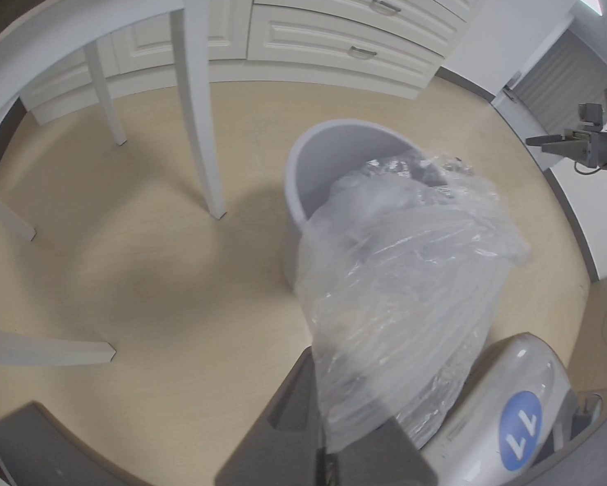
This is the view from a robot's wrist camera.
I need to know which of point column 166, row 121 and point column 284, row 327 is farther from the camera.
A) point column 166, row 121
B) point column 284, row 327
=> A)
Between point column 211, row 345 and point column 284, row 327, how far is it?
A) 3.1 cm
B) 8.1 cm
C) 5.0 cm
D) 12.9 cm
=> D)
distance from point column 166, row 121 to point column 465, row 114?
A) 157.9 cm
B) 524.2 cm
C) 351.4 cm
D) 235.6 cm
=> A)
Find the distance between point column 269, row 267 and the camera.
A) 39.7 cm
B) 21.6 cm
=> A)
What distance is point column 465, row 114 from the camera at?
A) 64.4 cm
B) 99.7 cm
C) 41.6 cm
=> B)
